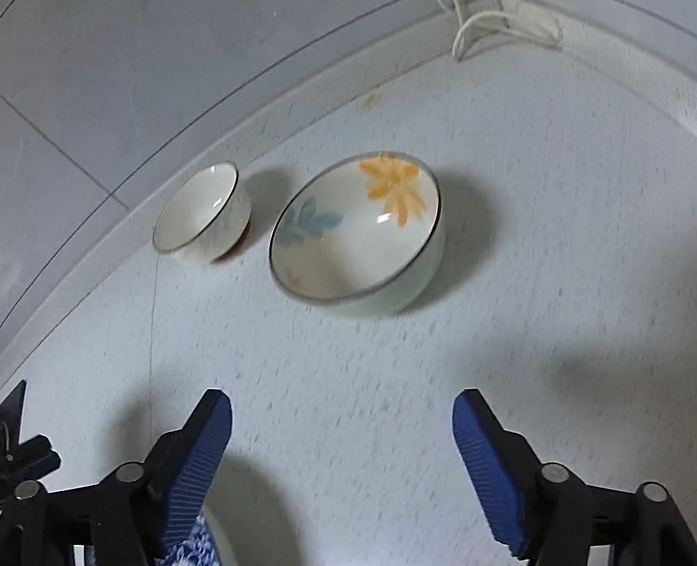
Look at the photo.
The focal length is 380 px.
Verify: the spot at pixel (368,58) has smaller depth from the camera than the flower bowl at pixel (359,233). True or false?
false
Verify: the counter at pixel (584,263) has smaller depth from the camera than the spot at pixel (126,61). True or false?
true
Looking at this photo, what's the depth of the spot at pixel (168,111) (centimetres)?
40.7cm
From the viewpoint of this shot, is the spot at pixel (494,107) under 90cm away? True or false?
true
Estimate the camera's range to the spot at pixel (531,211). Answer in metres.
0.278m
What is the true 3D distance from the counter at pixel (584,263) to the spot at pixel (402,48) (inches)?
15.0in
